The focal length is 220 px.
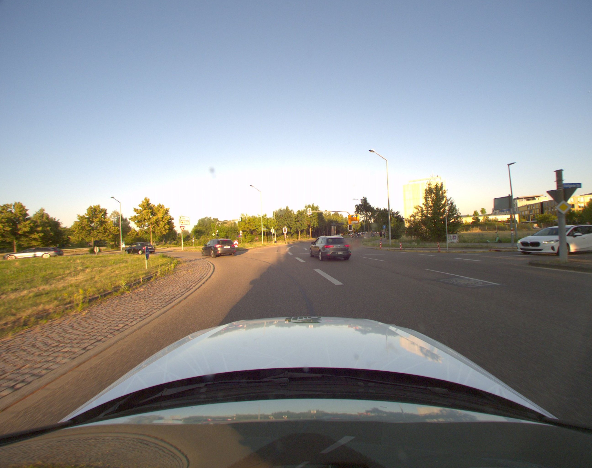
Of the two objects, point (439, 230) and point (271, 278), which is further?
point (439, 230)

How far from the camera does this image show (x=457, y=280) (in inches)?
255

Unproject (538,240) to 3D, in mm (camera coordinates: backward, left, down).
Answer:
(-12116, -13046, 442)

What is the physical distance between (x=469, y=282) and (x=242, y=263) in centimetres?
1013

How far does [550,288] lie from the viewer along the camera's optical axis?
216 inches

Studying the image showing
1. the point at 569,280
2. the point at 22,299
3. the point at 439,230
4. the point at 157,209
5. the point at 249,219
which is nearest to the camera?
the point at 22,299

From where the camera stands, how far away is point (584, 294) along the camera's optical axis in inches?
194

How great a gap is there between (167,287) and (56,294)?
2.26 meters

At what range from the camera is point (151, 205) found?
45.5 m

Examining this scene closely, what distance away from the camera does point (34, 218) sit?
4436cm

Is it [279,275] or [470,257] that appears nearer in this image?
[279,275]

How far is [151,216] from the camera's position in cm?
4340

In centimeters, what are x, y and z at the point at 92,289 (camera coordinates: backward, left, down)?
(-563, 527, 142)

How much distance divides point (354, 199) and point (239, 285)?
51.8 m

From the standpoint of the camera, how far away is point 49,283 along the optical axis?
665cm

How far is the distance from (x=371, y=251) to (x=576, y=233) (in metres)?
11.2

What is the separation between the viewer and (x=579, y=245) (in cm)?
1165

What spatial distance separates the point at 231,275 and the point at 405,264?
7.60 m

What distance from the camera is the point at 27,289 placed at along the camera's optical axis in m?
5.92

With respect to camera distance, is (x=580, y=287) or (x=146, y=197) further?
(x=146, y=197)

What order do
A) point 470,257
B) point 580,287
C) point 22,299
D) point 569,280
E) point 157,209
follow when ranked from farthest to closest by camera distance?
point 157,209 → point 470,257 → point 569,280 → point 580,287 → point 22,299

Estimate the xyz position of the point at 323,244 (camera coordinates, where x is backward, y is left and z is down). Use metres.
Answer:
(-12.56, -1.32, 0.68)

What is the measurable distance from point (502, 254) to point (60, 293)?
19369 millimetres
